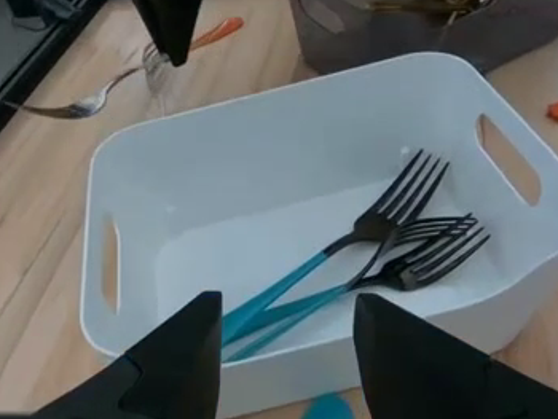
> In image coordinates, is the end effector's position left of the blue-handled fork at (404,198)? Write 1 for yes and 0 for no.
1
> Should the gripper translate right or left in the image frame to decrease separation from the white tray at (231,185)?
left
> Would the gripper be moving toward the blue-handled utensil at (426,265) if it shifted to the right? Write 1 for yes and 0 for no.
1
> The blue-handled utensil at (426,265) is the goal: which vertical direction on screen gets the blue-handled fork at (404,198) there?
down
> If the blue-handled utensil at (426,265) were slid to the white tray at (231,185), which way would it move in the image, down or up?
up
